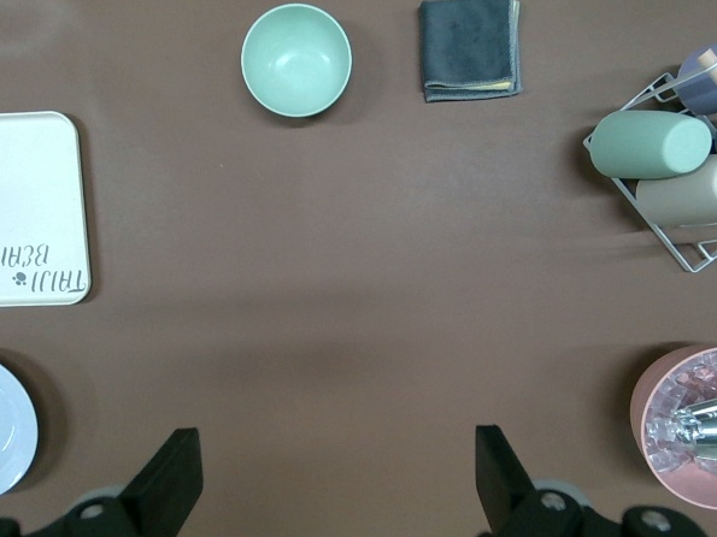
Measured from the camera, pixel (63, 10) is 63.0 centimeters away.
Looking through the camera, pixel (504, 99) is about 59.5 centimeters away.
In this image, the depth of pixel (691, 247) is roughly 59.1 centimeters.
